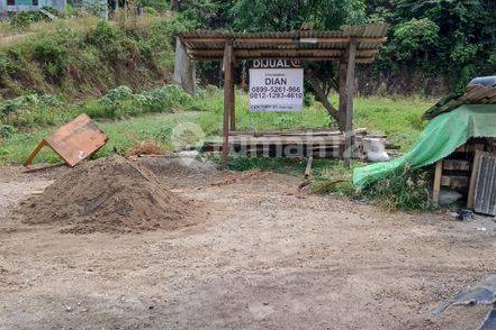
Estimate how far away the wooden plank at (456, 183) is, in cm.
794.9
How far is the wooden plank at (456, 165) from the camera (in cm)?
791.8
